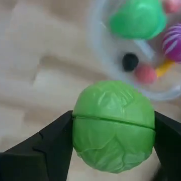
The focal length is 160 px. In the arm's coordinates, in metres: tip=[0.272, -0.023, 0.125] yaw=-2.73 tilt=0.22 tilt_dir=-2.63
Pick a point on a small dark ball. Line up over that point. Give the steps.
Small dark ball: at (130, 61)
Where the gripper would land: (117, 118)
Gap right in the image ≈ 0.063 m
Gap up in the image ≈ 0.016 m
Image right, in the arm's axes = (cos(yaw), sin(yaw)) = (cos(-2.73), sin(-2.73)) = (-0.916, -0.400)
Image up, in the arm's axes = (-sin(yaw), cos(yaw)) = (0.400, -0.916)
Move = gap right × image right + gap up × image up = 0.063 × (-0.916, -0.400) + 0.016 × (0.400, -0.916) = (-0.051, -0.040) m
New position = tip + move = (0.272, -0.023) + (-0.051, -0.040) = (0.221, -0.063) m
Distance to move = √((-0.051)² + (-0.040)²) = 0.065 m
Lined up to begin with (within 0.02 m)? 0.065 ≥ 0.02, so no
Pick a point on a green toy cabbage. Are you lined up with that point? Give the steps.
Green toy cabbage: at (113, 125)
Where the gripper would land: (117, 118)
Gap right in the image ≈ -0.010 m
Gap up in the image ≈ 0.011 m (measured parallel to the ground, though from here the point appears below the landing spot)
Image right, in the arm's axes = (cos(yaw), sin(yaw)) = (cos(-2.73), sin(-2.73)) = (-0.916, -0.400)
Image up, in the arm's axes = (-sin(yaw), cos(yaw)) = (0.400, -0.916)
Move = gap right × image right + gap up × image up = -0.010 × (-0.916, -0.400) + 0.011 × (0.400, -0.916) = (0.014, -0.006) m
New position = tip + move = (0.272, -0.023) + (0.014, -0.006) = (0.286, -0.029) m
Distance to move = √(0.014² + (-0.006)²) = 0.015 m
Lined up (within 0.02 m)? 0.015 < 0.02, so yes
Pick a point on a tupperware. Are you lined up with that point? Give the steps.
Tupperware: at (169, 90)
Where the gripper would land: (117, 118)
Gap right in the image ≈ 0.145 m
Gap up in the image ≈ -0.039 m (measured parallel to the ground, though from here the point appears above the landing spot)
Image right, in the arm's axes = (cos(yaw), sin(yaw)) = (cos(-2.73), sin(-2.73)) = (-0.916, -0.400)
Image up, in the arm's axes = (-sin(yaw), cos(yaw)) = (0.400, -0.916)
Move = gap right × image right + gap up × image up = 0.145 × (-0.916, -0.400) + (-0.039) × (0.400, -0.916) = (-0.148, -0.022) m
New position = tip + move = (0.272, -0.023) + (-0.148, -0.022) = (0.124, -0.045) m
Distance to move = √((-0.148)² + (-0.022)²) = 0.150 m
Lined up (within 0.02 m)? 0.150 ≥ 0.02, so no
